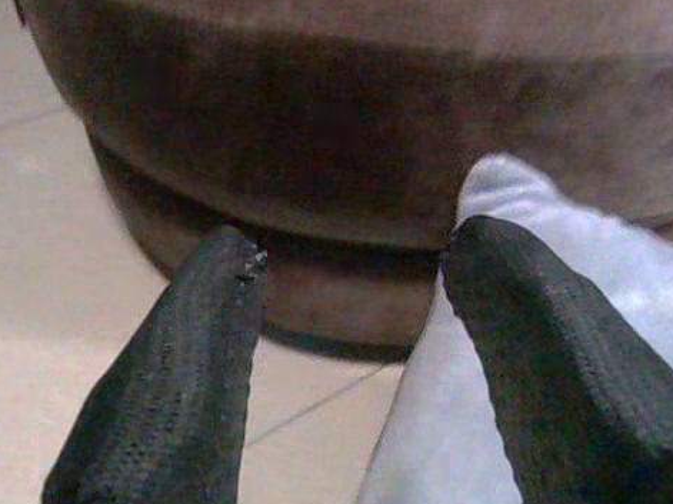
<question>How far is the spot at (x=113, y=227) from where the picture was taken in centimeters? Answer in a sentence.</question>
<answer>The range from the camera to the spot at (x=113, y=227) is 67.8 centimeters.</answer>
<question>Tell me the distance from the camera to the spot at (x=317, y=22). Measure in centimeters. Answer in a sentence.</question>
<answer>The camera sees the spot at (x=317, y=22) at a depth of 27.6 centimeters.</answer>
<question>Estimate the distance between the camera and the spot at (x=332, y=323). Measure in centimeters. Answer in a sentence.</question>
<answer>The spot at (x=332, y=323) appears at a camera distance of 49.9 centimeters.</answer>
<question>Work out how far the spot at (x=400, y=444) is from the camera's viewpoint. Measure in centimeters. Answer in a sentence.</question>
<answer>The z-distance from the camera to the spot at (x=400, y=444) is 31.6 centimeters.</answer>
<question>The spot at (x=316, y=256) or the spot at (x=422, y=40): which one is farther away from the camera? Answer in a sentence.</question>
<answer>Between the spot at (x=316, y=256) and the spot at (x=422, y=40), the greater distance from the camera belongs to the spot at (x=316, y=256).</answer>
